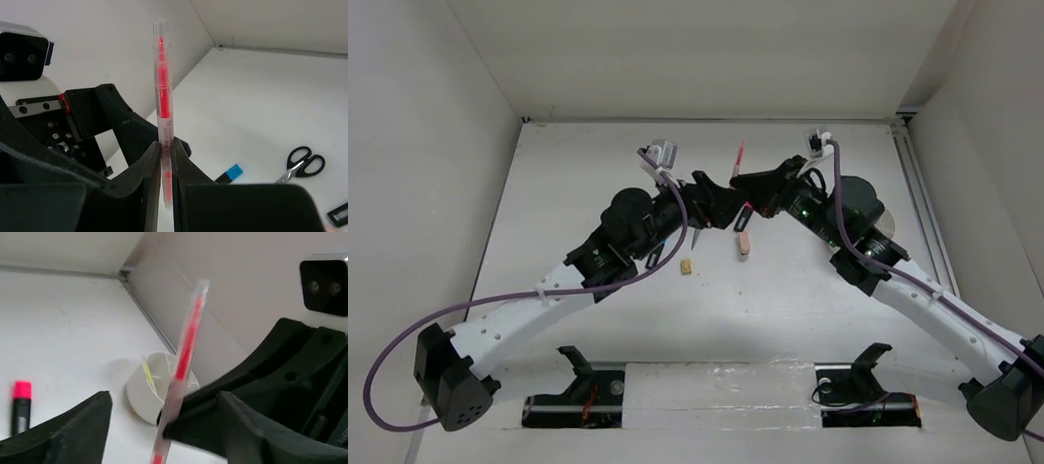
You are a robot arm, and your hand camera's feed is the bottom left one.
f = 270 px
How far does the round white tub at 142,394 lie from the point of view of this shot? Answer in meters. ~0.53m.
Does reaching the pink-capped marker at 20,404 mean moving the hand left or right? Left.
Determine the left-right offset of the pale yellow stick at 149,374 from the fingertips. Answer in meters. Left 0.04m.
